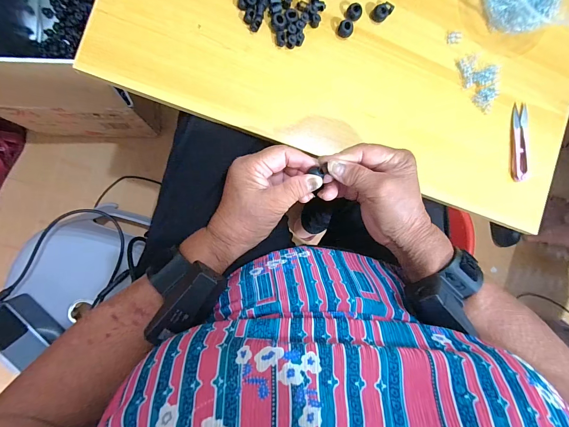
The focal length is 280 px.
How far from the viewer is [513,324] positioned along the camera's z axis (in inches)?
9.76

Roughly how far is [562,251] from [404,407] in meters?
1.304

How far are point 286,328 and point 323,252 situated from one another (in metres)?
0.117

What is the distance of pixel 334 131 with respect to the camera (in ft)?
1.097

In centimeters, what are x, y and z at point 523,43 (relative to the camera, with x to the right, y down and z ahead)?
(31.7, -22.6, 37.7)

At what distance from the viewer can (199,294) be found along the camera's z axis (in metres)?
0.216

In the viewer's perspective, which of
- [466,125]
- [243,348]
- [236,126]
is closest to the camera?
[243,348]

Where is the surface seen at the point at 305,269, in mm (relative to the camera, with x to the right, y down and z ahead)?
(20, 53, 270)

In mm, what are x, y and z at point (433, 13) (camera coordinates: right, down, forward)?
(189, -252, 358)

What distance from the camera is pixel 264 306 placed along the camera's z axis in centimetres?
23.5

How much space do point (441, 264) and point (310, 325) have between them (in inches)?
5.71

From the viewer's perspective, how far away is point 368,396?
0.520 feet

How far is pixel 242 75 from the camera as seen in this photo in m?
0.321

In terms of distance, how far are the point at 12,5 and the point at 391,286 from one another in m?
1.005

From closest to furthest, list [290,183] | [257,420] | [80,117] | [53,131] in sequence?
[257,420] → [290,183] → [80,117] → [53,131]

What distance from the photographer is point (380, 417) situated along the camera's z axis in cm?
15.2

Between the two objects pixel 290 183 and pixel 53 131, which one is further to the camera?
pixel 53 131

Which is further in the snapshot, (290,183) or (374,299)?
(290,183)

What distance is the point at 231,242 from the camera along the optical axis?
0.269m

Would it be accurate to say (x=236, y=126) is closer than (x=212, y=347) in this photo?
No

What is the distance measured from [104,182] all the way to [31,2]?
474mm

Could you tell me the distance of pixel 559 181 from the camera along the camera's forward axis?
42.39 inches

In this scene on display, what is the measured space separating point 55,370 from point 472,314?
34.9 cm
